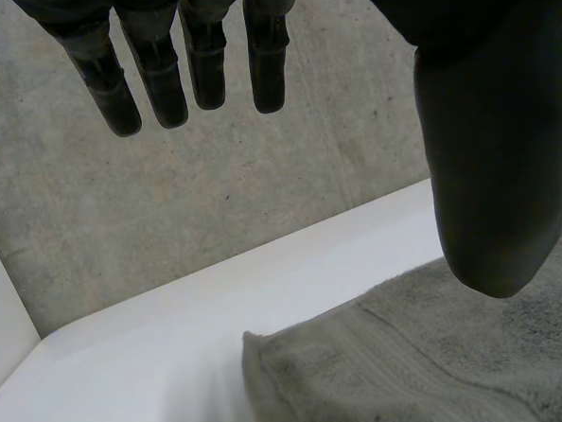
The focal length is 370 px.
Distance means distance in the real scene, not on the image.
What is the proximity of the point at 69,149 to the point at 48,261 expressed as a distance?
182mm

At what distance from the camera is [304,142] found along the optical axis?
0.658m

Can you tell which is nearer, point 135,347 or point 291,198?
point 135,347

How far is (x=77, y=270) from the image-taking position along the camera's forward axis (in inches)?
23.29

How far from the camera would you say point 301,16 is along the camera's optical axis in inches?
24.94

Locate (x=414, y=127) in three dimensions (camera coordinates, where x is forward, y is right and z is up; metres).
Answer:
(0.709, 0.254, 0.159)

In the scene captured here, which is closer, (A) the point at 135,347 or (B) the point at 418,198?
(A) the point at 135,347

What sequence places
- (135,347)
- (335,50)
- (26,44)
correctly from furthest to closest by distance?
(335,50)
(26,44)
(135,347)

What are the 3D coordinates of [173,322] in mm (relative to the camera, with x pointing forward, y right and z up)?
(462, -135, -140)

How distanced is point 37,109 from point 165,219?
0.252 meters

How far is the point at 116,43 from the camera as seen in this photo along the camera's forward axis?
1.860ft

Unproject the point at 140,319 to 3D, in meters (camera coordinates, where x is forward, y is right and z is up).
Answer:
(0.507, -0.194, -0.149)

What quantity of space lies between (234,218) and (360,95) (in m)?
0.317

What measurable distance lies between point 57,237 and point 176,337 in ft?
0.996

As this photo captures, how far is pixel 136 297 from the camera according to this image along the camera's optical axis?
0.606 m

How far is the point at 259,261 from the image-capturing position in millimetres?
576

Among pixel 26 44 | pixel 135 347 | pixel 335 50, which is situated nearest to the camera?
pixel 135 347

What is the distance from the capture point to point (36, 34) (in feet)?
1.782

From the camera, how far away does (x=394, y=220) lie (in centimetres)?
56.1

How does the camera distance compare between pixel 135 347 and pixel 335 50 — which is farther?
pixel 335 50

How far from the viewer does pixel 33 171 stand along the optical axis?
562 mm

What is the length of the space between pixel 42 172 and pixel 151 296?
256 mm

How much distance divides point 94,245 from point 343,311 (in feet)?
1.432
